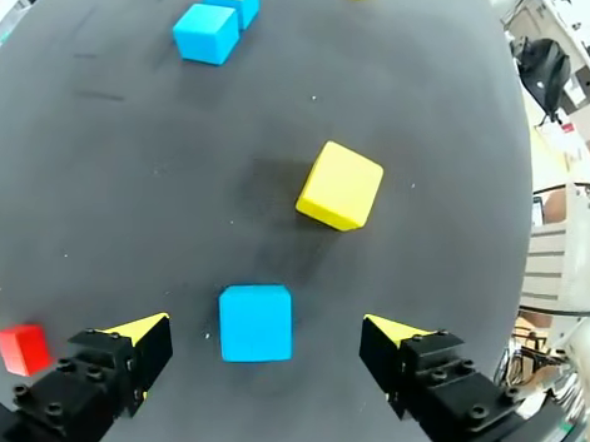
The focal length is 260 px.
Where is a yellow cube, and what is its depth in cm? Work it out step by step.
Location: (337, 197)
Opposite edges: (309, 173), (372, 203)
Size in the image = sqrt((372 - 309)^2 + (203 - 173)^2) = 70 px
Real size: about 3.1 cm
Depth = focal length * real size / size in the image = 260 * 3.1 / 70 = 11.5 cm
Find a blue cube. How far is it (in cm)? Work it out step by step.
Location: (254, 311)
Opposite edges: (219, 323), (291, 323)
Size in the image = 291 - 219 = 72 px
Real size: about 3.0 cm
Depth = focal length * real size / size in the image = 260 * 3.0 / 72 = 10.8 cm
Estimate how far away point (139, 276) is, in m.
0.134
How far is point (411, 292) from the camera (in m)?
0.137
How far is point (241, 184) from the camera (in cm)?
14.1
